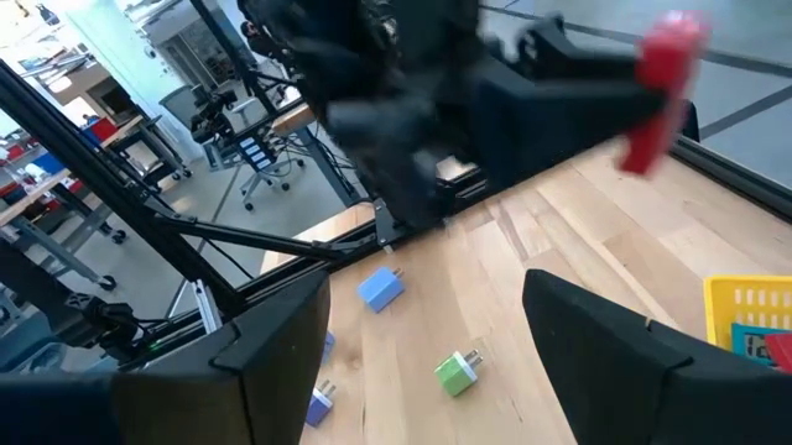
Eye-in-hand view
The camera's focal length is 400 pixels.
In image terms, the vertical direction the red translucent block at 672,45 must move to reach the blue plug block at 380,288 is down.
To place the red translucent block at 672,45 at the green charger, the robot would have to move it horizontally to the left in the image.
Since the blue plug block at 380,288 won't move, the red translucent block at 672,45 must go to the left in the image to meet it.
Vertical direction of the green charger from the blue plug block at 380,288 in the frame: down
Camera depth of the red translucent block at 672,45 relative to the blue plug block at 380,288: closer.
toward the red translucent block at 672,45, the camera-relative depth direction for the green charger: closer
